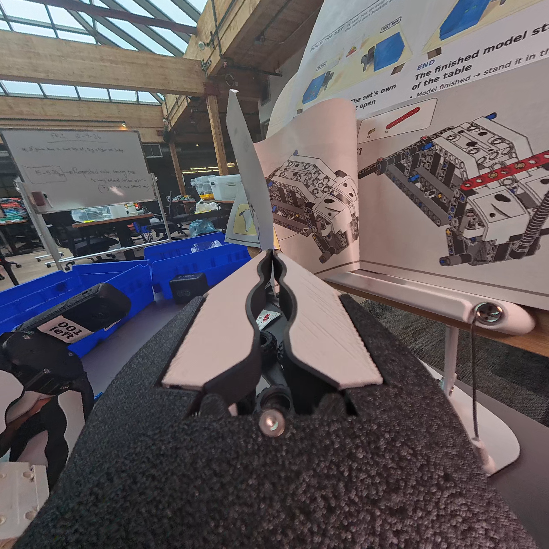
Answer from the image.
distance camera to the instruction booklet @ (445, 193) = 14 cm
the small black box @ (188, 286) depth = 52 cm
the small black box @ (188, 286) distance from the instruction booklet @ (445, 193) = 49 cm
